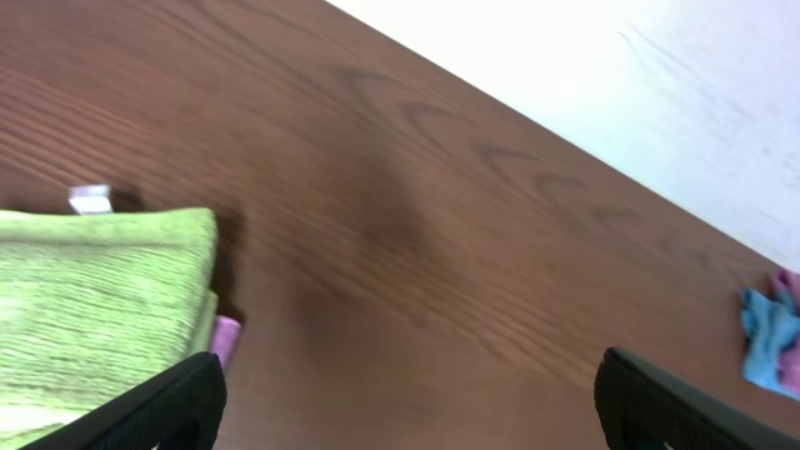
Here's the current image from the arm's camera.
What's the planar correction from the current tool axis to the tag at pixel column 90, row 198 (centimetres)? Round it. 22 cm to the left, then 3 cm down.
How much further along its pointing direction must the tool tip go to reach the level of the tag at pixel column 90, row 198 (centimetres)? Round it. Around 19 cm.
